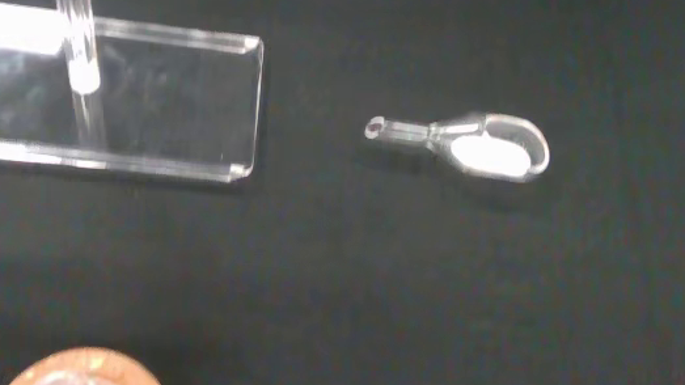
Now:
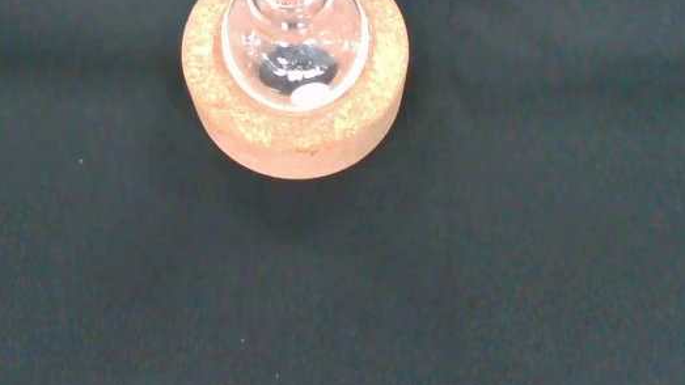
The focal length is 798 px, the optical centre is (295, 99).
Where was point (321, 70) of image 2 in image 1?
out of view
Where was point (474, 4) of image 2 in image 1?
[240, 383]
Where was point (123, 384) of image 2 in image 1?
out of view
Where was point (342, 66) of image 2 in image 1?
out of view
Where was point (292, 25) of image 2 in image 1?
out of view
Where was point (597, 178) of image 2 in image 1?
out of view
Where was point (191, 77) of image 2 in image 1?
out of view
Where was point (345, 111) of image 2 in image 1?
out of view
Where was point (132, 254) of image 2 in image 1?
out of view
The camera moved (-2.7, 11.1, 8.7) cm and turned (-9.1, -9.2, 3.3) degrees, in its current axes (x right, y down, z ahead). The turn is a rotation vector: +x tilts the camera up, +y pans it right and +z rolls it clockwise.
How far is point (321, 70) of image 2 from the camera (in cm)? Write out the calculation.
In image 1: out of view, so can't triangulate
Depth: about 26.2 cm
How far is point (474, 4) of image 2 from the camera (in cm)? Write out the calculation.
In image 1: (240, 383)
Lens distortion: small
With the camera's turn undone = (240, 383) rotated by (9.1, 9.2, -3.3) degrees = (381, 246)
Shift in y = 246 - 4 = 242 px
Pixels from centre = 246 - 99 = 147 px
Depth = (focal length * move down - pixels from centre * move ahead) / shift = (798 * 11.1 - 147 * 8.7) / 242 = (8857.8 - 1278.9) / 242 = 7578.9 / 242 = 31.3 cm
